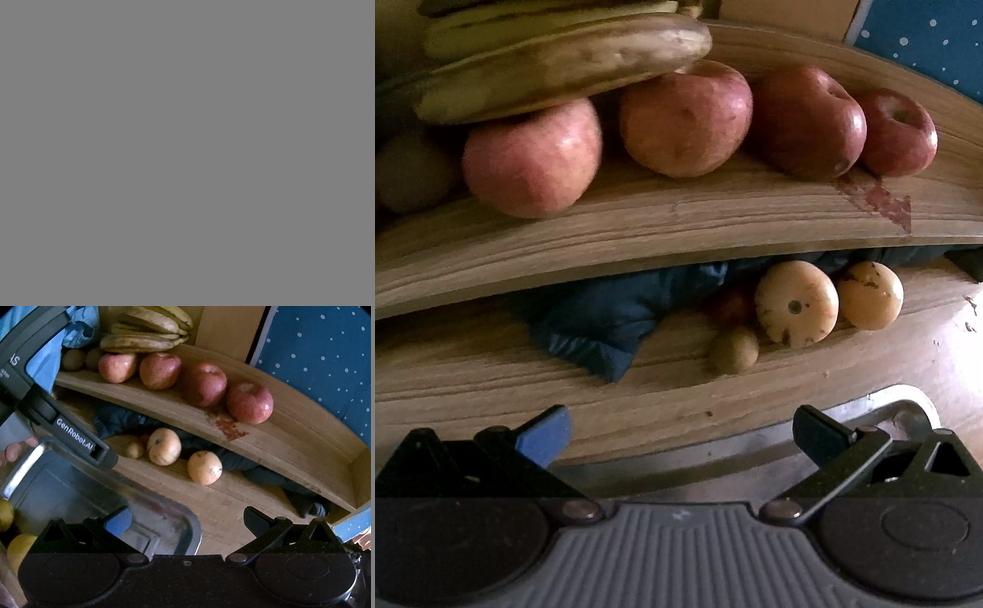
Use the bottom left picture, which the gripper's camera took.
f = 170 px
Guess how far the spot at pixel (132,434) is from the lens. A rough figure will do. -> about 27 centimeters
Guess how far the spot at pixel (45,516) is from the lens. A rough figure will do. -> about 17 centimeters
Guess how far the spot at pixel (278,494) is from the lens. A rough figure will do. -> about 26 centimeters
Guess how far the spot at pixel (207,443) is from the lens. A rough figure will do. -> about 25 centimeters
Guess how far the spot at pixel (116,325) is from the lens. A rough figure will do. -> about 20 centimeters
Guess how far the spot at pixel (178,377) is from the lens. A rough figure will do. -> about 23 centimeters
